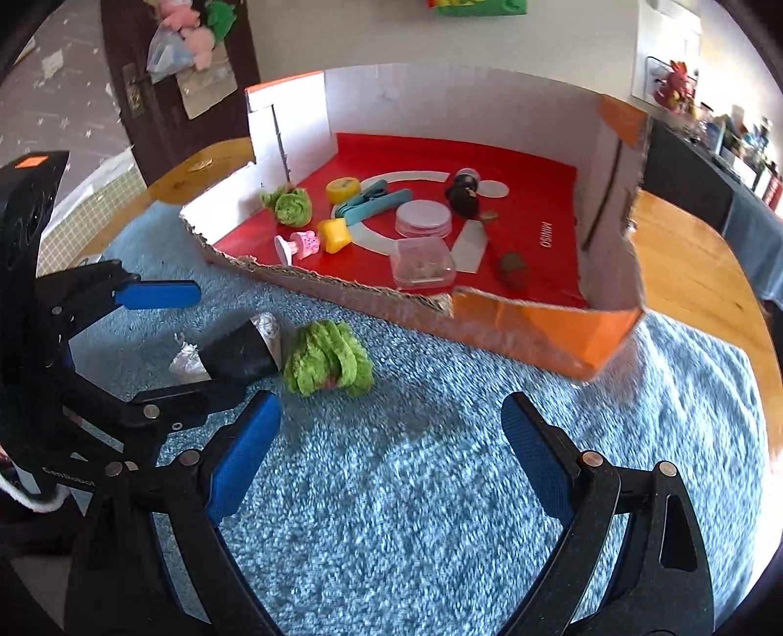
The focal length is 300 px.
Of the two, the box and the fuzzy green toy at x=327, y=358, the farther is the box.
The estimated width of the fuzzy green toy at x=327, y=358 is 3.4 centimetres.
